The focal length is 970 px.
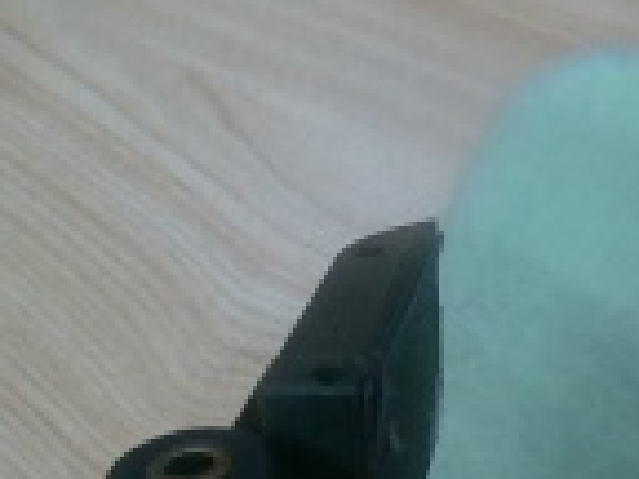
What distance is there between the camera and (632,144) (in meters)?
0.16

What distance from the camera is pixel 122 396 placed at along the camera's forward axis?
0.19 metres

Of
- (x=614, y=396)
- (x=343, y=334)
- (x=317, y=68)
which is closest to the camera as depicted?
(x=343, y=334)

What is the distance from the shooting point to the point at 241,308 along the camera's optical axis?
194 millimetres

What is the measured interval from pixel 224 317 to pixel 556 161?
71 millimetres

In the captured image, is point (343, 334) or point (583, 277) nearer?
point (343, 334)

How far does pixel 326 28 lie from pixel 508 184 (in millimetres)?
76

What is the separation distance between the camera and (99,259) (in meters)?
0.21

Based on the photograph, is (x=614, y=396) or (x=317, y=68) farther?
(x=317, y=68)

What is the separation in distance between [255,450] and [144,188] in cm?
14.8

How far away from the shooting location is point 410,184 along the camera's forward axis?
0.20m

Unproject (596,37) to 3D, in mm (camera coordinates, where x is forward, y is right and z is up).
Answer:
(205, 61, 44)

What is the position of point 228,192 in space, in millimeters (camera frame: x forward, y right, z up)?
(209, -18, 10)

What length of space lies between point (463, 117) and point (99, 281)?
8.1 cm

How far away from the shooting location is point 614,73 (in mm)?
170

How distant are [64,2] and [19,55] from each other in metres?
0.02

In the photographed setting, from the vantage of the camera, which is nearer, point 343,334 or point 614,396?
point 343,334

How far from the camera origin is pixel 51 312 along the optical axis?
205mm

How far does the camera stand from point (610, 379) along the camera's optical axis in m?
0.14

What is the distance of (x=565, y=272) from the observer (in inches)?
6.16

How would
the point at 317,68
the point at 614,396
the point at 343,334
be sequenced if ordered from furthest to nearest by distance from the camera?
the point at 317,68 → the point at 614,396 → the point at 343,334

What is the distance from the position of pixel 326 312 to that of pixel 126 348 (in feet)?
0.38

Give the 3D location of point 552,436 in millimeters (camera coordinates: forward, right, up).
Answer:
(139, 34, -29)
